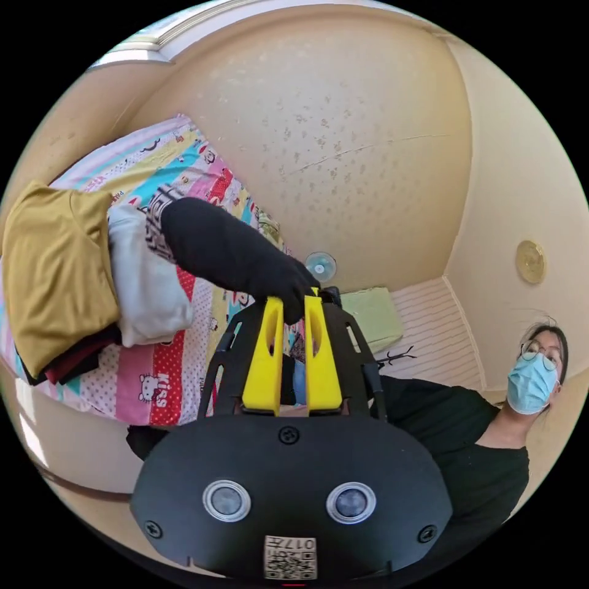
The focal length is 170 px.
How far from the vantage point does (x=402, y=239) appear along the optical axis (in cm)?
199.1

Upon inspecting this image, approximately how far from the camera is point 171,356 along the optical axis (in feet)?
1.608

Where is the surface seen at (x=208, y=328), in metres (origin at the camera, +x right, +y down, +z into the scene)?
(-0.392, 0.120, 0.693)

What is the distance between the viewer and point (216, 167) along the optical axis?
99.3 cm

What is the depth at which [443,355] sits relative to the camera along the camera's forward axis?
2.106 metres

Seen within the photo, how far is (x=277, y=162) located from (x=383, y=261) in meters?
1.934

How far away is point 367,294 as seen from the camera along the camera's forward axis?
2.851 meters

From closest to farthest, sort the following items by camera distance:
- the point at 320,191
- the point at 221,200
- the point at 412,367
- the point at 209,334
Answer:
the point at 209,334
the point at 221,200
the point at 320,191
the point at 412,367

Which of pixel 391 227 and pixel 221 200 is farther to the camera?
pixel 391 227

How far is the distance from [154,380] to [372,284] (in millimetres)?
3051

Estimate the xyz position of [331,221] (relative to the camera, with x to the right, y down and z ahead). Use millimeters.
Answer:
(364, -870, 1770)

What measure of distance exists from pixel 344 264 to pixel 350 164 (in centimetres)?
137.0

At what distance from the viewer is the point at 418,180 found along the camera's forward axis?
1.274 metres

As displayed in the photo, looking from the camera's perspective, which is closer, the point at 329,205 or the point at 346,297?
the point at 329,205

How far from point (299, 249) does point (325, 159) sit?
110.3 cm

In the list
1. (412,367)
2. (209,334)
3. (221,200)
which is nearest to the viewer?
(209,334)

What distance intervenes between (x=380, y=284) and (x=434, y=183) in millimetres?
1866

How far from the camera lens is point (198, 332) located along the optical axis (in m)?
0.637

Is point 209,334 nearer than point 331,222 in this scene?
Yes

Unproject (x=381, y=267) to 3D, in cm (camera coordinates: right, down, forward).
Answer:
(130.1, -52.3, 247.1)

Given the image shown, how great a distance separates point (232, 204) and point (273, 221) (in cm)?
58.0

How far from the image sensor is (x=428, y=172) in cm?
116.4

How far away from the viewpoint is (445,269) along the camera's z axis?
8.423 ft
